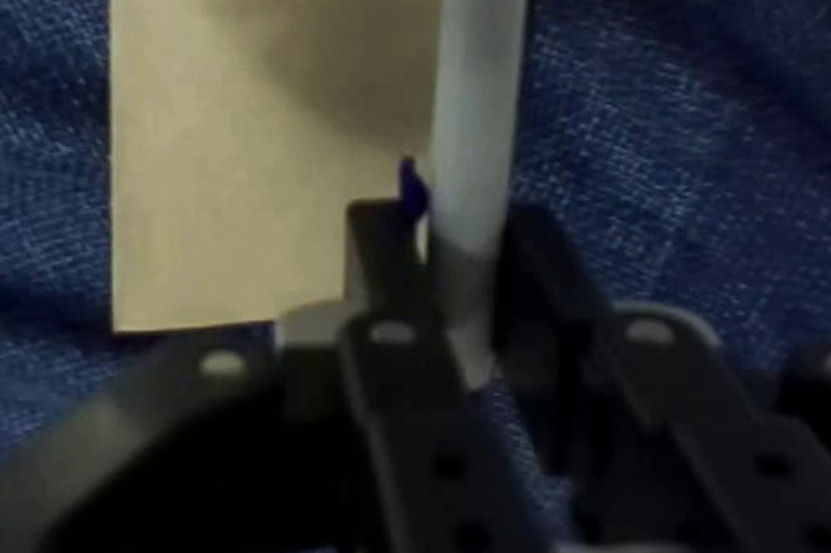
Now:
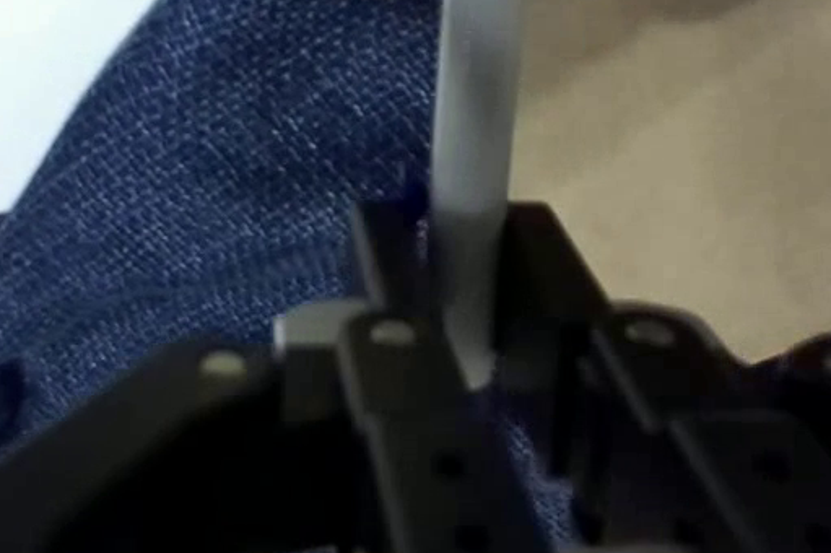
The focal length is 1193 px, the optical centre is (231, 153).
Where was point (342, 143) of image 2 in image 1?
[5, 61]
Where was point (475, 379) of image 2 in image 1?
on the gripper
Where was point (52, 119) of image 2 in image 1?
out of view
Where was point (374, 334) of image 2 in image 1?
on the gripper
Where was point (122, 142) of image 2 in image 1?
out of view
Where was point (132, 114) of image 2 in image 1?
out of view
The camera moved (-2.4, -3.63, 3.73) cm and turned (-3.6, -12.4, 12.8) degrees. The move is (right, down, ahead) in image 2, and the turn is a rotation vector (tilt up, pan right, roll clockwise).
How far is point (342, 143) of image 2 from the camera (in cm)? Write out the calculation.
In image 1: (5, 61)
Lens distortion: small
Without the rotation = (5, 61) rotated by (3.6, 12.4, -12.8) degrees = (240, 11)
Disparity in y = 11 − 143 = -132 px
Pixels from centre = 11 − 153 = -142 px
Depth = (focal length × move down − pixels from centre × move ahead) / disparity = (1193 × (-3.63) − (-142) × 3.73) / (-132) = (-4330.59 − (-529.66)) / (-132) = -3800.93 / (-132) = 28.8 cm
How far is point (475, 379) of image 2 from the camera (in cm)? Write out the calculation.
In image 1: it moves with the camera, so can't triangulate
Depth by eye ≈ 16.2 cm
